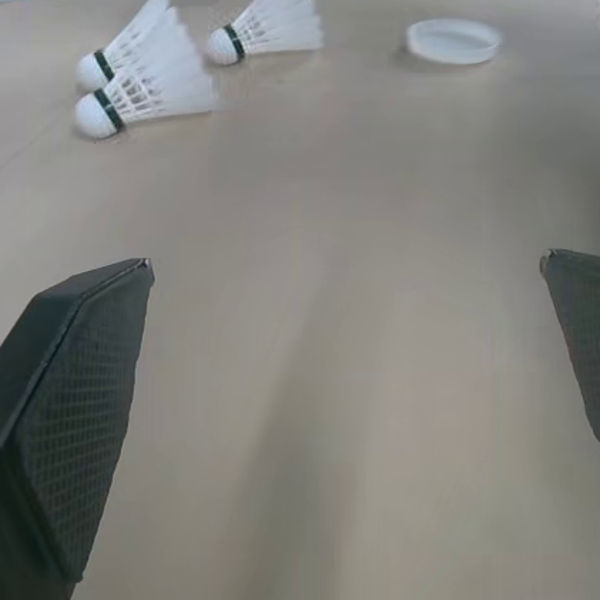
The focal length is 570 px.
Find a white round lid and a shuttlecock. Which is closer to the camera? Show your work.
White round lid: pixel (443, 40), depth ≈ 42.4 cm
Shuttlecock: pixel (97, 66), depth ≈ 35.8 cm
Depths: 35.8 < 42.4
Closer to the camera: shuttlecock
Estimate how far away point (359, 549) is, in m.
0.144
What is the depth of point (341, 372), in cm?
18.9
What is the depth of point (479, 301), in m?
0.211
